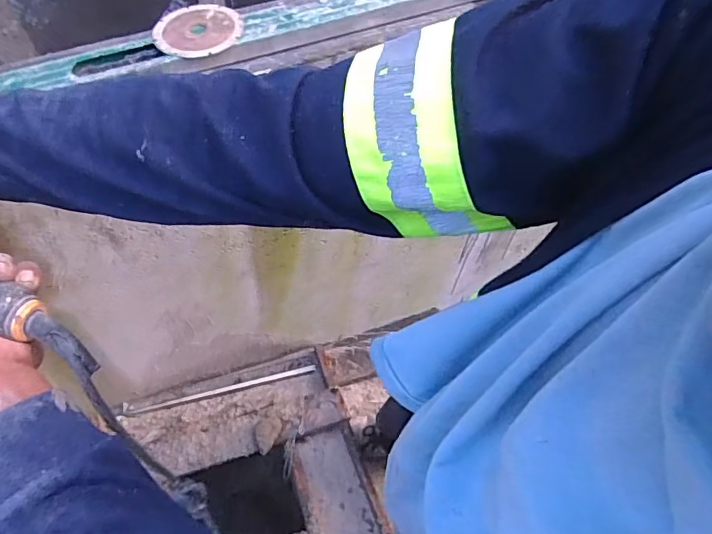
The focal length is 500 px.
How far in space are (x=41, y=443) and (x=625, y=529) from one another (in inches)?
9.84

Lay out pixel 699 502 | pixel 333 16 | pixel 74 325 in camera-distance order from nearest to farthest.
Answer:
pixel 699 502 < pixel 333 16 < pixel 74 325

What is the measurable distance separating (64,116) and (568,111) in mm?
255

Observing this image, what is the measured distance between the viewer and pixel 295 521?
123.1 centimetres

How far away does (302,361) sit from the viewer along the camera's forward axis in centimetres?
119.6

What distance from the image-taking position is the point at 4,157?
264mm

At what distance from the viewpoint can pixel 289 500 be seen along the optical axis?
1.247 m

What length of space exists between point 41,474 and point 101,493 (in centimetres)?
3.1

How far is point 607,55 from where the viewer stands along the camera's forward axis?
205 mm

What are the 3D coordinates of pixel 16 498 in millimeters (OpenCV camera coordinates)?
(-162, 111, 218)

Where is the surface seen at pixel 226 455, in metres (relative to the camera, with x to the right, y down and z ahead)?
(-0.277, 0.394, 1.027)

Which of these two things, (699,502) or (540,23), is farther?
(540,23)

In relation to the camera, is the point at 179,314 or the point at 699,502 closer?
the point at 699,502

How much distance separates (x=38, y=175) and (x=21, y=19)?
1.970 m

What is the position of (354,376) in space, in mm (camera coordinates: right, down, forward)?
(-16, 316, 1481)

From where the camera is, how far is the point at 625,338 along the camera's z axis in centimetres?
19.1

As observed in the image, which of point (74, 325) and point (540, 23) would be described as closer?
point (540, 23)

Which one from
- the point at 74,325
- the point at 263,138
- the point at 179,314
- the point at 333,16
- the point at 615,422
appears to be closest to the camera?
the point at 615,422

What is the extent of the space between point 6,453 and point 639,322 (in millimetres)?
282

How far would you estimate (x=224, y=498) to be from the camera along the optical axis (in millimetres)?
1190

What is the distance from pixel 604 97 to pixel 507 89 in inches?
1.36

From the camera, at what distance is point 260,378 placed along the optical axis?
1.160 m

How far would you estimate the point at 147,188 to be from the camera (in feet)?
0.884
